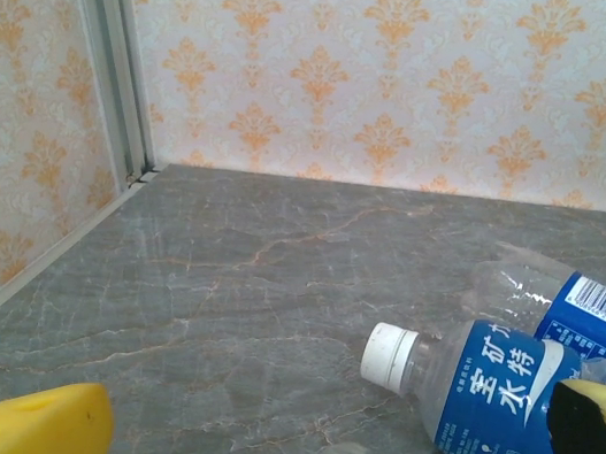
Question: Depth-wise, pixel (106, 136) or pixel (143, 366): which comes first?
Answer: pixel (143, 366)

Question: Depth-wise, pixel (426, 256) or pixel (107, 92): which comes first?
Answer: pixel (426, 256)

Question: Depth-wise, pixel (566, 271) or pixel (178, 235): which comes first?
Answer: pixel (566, 271)

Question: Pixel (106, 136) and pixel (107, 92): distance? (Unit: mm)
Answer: about 48 millimetres

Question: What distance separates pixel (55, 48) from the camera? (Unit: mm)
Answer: about 423 millimetres

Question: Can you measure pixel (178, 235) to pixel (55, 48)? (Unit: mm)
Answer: about 215 millimetres

